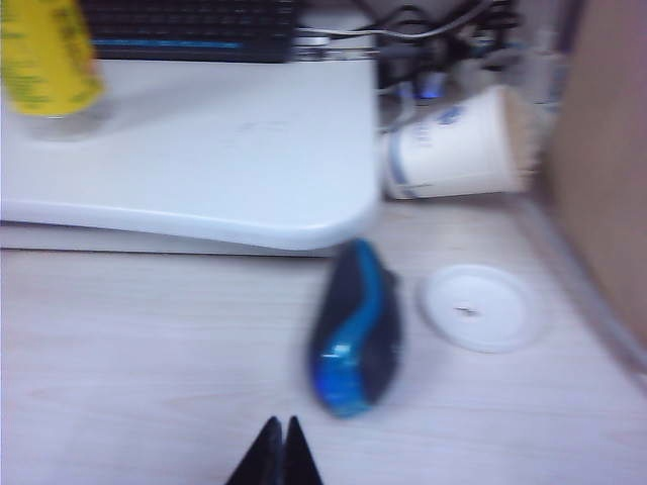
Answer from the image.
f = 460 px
> Please determine how far apart the paper cup seen at (459, 147) and the black-and-blue computer mouse seen at (357, 328) are.
16.1 cm.
> Can I get the width of the flat white lid seen at (483, 308)?
7.0 cm.
> Which of the two, the paper cup seen at (459, 147) or the black-and-blue computer mouse seen at (357, 328), is further from the camera?
The paper cup.
